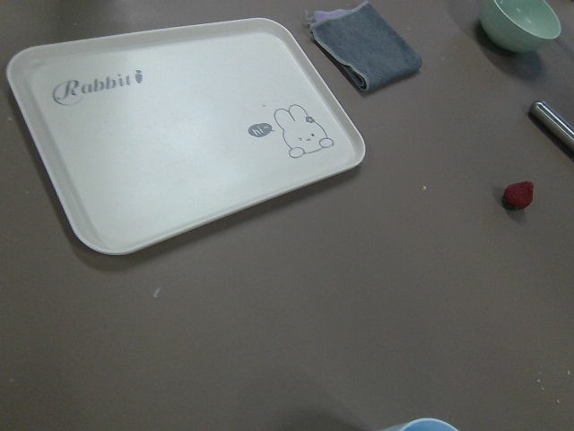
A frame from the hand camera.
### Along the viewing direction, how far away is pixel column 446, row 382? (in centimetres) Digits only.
38.0

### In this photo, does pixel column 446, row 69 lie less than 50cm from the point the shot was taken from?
no

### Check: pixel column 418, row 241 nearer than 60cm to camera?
yes

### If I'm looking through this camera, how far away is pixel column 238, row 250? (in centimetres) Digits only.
37.4

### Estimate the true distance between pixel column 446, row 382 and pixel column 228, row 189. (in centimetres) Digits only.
26.8

